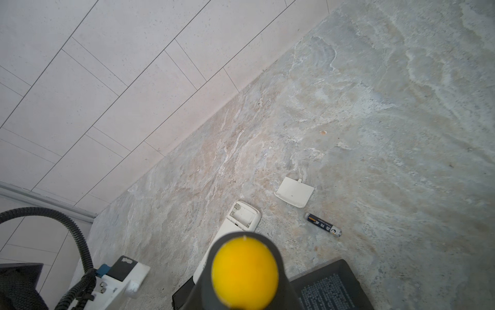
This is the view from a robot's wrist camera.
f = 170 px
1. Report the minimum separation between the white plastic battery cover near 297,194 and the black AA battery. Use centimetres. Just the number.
1.1
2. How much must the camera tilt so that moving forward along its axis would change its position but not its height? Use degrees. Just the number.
41
